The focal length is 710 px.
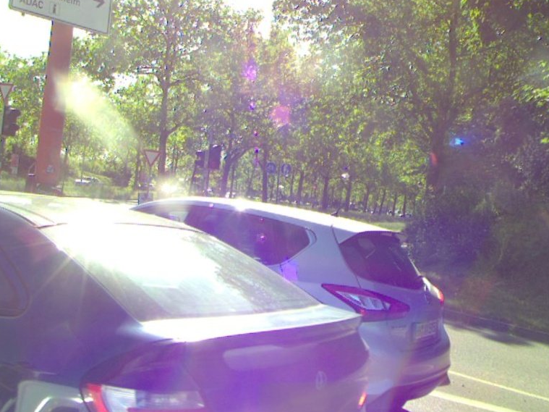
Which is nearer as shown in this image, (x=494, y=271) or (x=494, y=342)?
(x=494, y=342)

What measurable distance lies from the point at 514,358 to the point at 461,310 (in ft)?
15.6

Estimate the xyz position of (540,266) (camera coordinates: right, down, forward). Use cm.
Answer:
(554, 120, 1505)

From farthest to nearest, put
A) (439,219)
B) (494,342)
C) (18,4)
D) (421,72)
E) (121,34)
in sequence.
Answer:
(121,34) > (421,72) > (439,219) > (18,4) > (494,342)

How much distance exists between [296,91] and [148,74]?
11154mm

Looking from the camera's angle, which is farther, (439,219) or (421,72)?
(421,72)

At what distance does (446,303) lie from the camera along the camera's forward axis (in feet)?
16.4

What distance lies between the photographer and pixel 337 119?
3024 cm

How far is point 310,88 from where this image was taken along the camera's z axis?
1167 inches

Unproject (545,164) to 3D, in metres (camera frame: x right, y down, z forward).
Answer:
(7.13, -1.04, 19.00)

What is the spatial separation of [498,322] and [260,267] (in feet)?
32.8

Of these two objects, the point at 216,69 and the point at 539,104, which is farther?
the point at 216,69

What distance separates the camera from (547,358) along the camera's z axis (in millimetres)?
9714

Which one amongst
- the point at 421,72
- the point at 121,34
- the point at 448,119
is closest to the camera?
the point at 421,72

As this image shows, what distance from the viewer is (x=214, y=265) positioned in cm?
243

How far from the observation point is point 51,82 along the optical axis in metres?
53.1

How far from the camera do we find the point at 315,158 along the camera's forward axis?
30587 millimetres

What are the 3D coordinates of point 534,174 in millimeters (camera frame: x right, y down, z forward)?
(6868, -819, 19104)

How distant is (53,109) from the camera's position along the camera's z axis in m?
54.5

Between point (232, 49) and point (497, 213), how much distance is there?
68.4 feet

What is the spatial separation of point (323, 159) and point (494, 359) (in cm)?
2095

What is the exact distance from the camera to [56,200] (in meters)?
3.21

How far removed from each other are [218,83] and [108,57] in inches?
205
